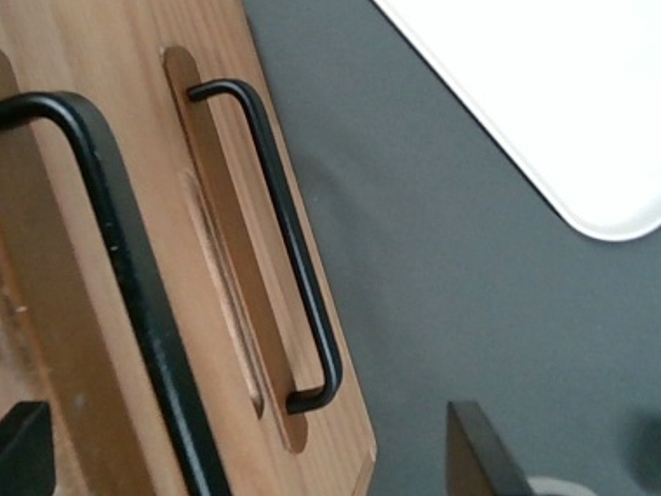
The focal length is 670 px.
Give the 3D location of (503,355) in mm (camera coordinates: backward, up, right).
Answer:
(-455, -69, 112)

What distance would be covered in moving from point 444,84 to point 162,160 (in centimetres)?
21.0

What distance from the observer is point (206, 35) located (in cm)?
35.6

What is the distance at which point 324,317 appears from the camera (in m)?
0.341

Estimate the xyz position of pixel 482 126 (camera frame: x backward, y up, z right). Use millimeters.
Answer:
(-420, 77, 94)

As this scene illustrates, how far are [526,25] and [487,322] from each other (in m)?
0.190

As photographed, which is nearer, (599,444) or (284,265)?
(284,265)

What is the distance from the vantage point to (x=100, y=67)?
244mm

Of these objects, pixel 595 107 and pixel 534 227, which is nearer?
pixel 595 107

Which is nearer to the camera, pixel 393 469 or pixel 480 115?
pixel 480 115

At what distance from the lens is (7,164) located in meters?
0.176

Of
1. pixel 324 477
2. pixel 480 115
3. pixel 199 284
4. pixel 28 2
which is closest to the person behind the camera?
pixel 28 2

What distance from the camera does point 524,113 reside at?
41.1cm

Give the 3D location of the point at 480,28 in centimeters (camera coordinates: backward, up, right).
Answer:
(-40.3, 13.4, 9.1)

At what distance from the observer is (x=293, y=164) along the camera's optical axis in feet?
1.491

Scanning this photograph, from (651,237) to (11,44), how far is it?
0.368 m

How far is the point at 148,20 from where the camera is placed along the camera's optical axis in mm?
295

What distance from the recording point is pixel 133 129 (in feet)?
0.846

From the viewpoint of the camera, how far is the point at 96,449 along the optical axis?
0.186 meters

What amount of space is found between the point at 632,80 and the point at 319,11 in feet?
0.634

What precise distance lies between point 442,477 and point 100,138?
39.5 cm

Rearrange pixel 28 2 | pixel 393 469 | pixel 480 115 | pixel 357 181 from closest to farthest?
pixel 28 2 → pixel 480 115 → pixel 357 181 → pixel 393 469

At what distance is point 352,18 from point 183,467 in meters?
0.317
